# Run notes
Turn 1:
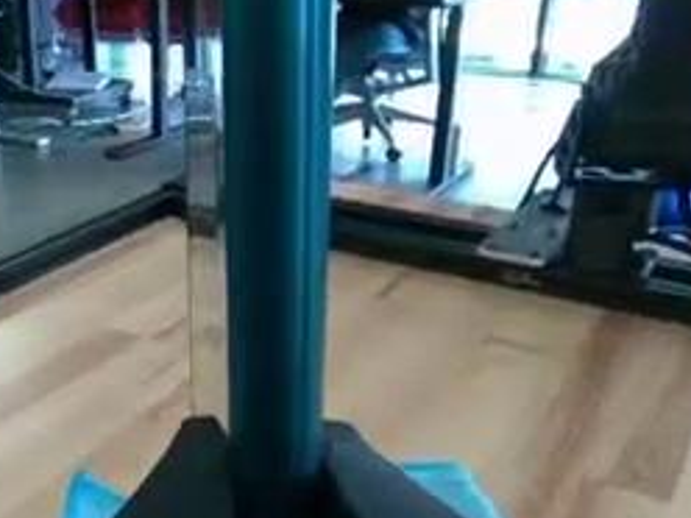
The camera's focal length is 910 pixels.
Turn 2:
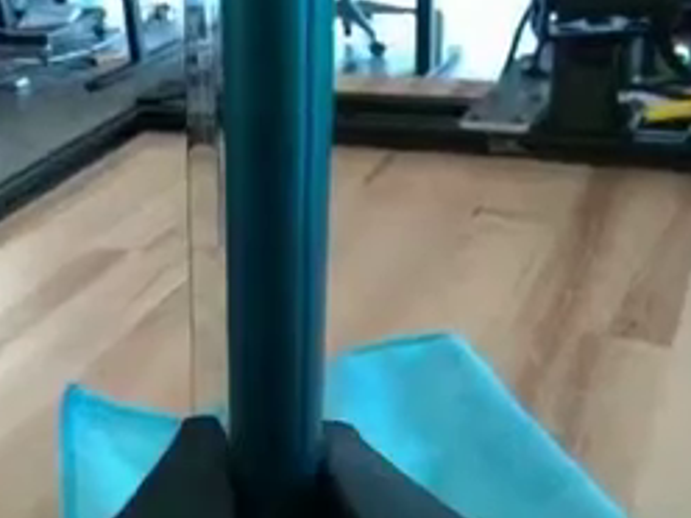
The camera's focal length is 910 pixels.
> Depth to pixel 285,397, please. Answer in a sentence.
Pixel 285,397 appears at a camera distance of 3.3 inches.
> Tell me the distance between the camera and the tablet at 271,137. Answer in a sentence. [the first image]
Measured from the camera, the tablet at 271,137 is 3.1 inches away.
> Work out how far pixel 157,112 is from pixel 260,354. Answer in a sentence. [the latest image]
Pixel 260,354 lies at a distance from pixel 157,112 of about 31.5 inches.
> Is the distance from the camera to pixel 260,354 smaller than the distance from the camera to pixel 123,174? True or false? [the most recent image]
True.
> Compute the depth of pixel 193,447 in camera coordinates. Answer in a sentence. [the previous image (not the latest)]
The camera sees pixel 193,447 at a depth of 3.6 inches.
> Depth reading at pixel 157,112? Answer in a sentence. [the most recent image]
Along the camera's viewing axis, pixel 157,112 is 33.5 inches out.
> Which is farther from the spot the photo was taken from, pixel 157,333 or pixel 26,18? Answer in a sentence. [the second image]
Comparing how far pixel 157,333 and pixel 26,18 are from the camera, the farther is pixel 26,18.
